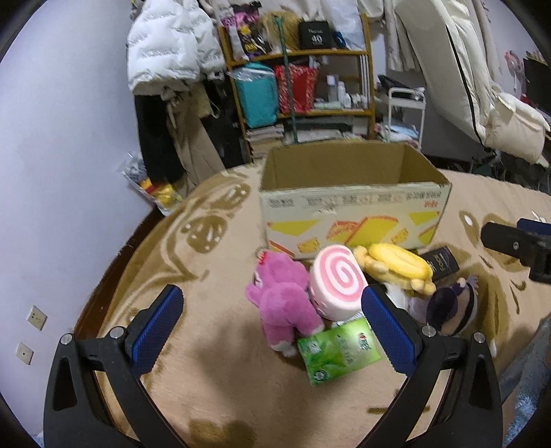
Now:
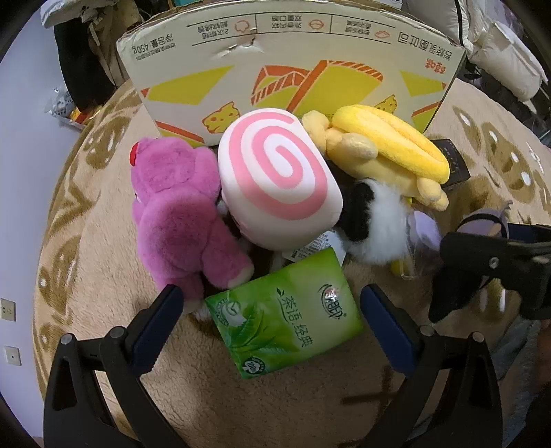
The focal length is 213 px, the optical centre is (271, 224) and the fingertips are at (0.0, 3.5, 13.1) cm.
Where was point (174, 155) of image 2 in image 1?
[287, 263]
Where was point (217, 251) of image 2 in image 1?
[308, 314]
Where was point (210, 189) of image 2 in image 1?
[304, 284]
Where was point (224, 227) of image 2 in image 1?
[310, 304]
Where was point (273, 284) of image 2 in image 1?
[335, 332]
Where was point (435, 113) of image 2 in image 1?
[435, 230]
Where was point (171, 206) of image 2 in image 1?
[286, 291]
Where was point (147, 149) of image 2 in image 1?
[272, 257]
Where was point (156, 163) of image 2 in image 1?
[278, 266]
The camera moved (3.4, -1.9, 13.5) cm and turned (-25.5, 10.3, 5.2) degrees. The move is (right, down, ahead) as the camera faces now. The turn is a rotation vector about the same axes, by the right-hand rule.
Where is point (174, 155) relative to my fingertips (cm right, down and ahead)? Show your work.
Same point in image 1: (287, 263)
Lens distortion: too large to triangulate
Estimated depth ≈ 12.1 cm
Right of the camera ≈ -6.2 cm
Down from the camera ≈ -4.5 cm
From the fingertips = (right, down, depth) - fingertips = (-6.2, -4.5, 12.1) - (0.0, 3.5, 13.1) = (-6.2, -8.0, -1.0) cm
Would closing now pinch that exact spot? no
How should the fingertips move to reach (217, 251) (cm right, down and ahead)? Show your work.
Same point in image 1: (308, 314)
Lens distortion: too large to triangulate
Estimated depth ≈ 11.7 cm
Right of the camera = (x - centre x) · depth / focal length = (217 - 271) · 11.7 / 213 = -3.0 cm
Down from the camera = (y - centre y) · depth / focal length = (251 - 224) · 11.7 / 213 = 1.5 cm
From the fingertips = (right, down, depth) - fingertips = (-3.0, 1.5, 11.7) - (0.0, 3.5, 13.1) = (-3.0, -2.0, -1.4) cm
Would closing now pinch that exact spot? no
